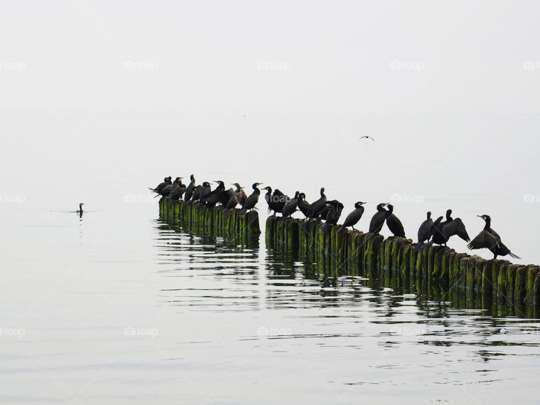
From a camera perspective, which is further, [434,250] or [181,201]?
[181,201]

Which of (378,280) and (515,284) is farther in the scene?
(378,280)

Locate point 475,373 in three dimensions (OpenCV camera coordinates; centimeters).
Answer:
(272, 226, 1193)

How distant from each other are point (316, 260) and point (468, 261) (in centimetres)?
565

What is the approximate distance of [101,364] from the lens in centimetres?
1252

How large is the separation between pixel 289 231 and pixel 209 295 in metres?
6.98

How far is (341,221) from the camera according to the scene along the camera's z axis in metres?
38.6

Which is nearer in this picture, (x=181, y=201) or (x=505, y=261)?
(x=505, y=261)

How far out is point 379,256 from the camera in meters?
20.1

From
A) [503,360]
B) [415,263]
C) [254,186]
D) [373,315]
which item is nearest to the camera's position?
[503,360]

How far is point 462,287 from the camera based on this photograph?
17.1 metres

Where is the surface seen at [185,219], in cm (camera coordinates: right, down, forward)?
(-292, 58, 3121)

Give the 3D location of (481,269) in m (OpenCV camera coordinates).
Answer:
(3.85, 1.22, 16.40)

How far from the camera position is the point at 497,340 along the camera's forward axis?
13.6 metres

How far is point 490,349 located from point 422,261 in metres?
5.40

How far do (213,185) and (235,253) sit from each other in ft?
99.1

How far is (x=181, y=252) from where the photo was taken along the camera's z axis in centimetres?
2401

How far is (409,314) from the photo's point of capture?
50.9 ft

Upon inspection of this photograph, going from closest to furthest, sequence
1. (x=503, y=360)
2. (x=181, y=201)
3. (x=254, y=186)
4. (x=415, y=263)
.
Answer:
1. (x=503, y=360)
2. (x=415, y=263)
3. (x=254, y=186)
4. (x=181, y=201)

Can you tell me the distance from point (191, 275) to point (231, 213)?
7407 mm

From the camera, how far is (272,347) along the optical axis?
526 inches

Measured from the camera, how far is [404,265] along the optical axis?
62.5ft

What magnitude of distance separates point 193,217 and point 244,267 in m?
9.39
